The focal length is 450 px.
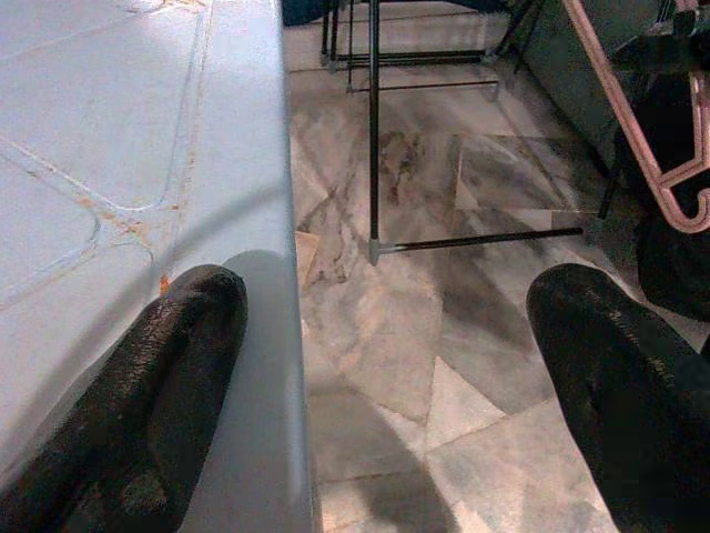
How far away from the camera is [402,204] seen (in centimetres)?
112.5

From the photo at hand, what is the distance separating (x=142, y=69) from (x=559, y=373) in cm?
18.0

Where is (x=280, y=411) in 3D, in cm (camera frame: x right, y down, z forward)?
(-1.6, 3.0, 9.3)

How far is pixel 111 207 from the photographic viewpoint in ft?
0.425

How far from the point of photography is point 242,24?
0.200 m

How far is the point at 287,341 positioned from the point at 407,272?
0.907 m

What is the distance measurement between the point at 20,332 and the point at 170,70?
0.118 m

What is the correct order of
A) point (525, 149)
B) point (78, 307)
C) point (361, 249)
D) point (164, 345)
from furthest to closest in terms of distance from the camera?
point (525, 149), point (361, 249), point (78, 307), point (164, 345)

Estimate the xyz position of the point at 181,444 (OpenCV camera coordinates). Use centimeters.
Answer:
(-2.7, 2.8, 6.9)

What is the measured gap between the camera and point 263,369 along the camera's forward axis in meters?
0.098

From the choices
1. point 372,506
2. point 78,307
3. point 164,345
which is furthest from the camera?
point 372,506

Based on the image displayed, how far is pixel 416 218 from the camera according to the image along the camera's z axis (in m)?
1.103

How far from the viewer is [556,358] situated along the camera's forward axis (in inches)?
3.58

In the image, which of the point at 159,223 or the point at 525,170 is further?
the point at 525,170

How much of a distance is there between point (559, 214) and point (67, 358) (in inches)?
47.21

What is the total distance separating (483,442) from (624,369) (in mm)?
807

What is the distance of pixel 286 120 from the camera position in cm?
16.1

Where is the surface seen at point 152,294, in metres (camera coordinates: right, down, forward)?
(-0.051, 0.007, 0.110)

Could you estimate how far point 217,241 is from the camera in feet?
0.404

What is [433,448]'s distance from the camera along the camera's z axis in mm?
788

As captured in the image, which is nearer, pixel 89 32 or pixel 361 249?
pixel 89 32

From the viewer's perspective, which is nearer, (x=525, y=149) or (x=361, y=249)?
(x=361, y=249)

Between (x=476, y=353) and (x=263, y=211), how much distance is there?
32.76 inches
